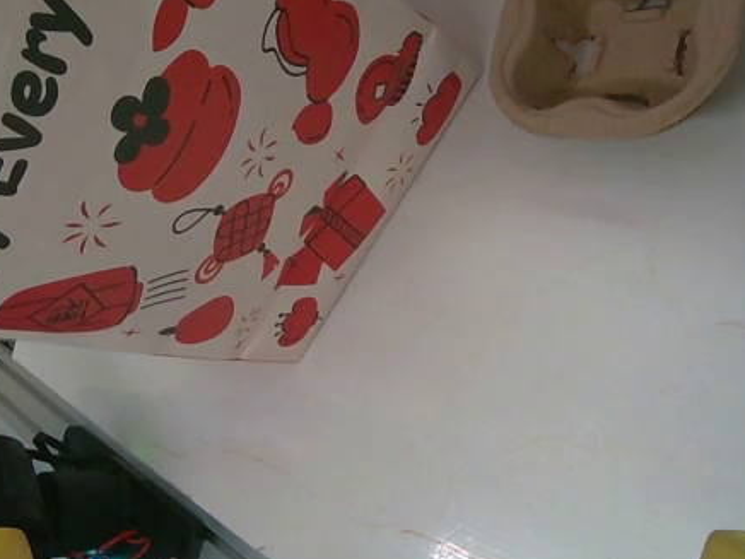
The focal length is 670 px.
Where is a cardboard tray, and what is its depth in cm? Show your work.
Position in the image: (624, 17)
Edges: (499, 26), (742, 26)
Span in the image = 742 − 499 = 243 px
Actual span ≈ 10.5 cm
Depth = focal length × actual span / span in the image = 670 × 10.5 / 243 = 29.0 cm
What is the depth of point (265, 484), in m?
0.44
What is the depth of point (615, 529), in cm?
29.9
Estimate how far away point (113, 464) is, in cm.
53.2
